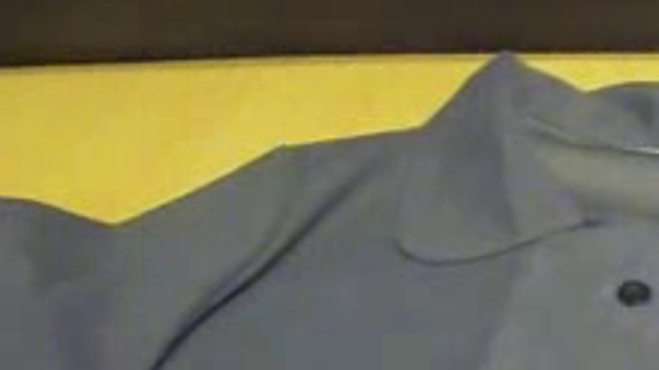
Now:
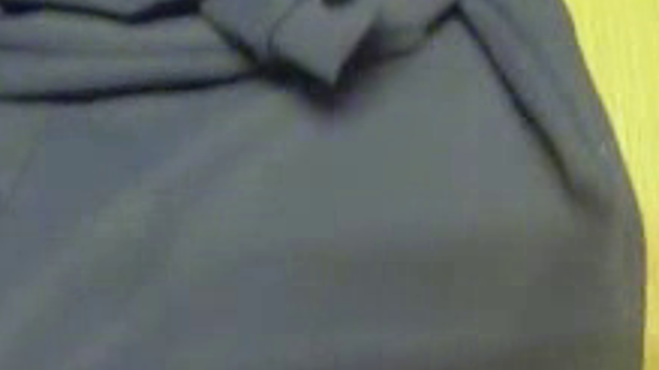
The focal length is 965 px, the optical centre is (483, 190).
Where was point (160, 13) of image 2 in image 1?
out of view
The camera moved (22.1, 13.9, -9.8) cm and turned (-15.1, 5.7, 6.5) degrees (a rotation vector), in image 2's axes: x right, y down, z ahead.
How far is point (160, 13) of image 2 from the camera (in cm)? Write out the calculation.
In image 1: out of view, so can't triangulate
Depth: about 29.9 cm
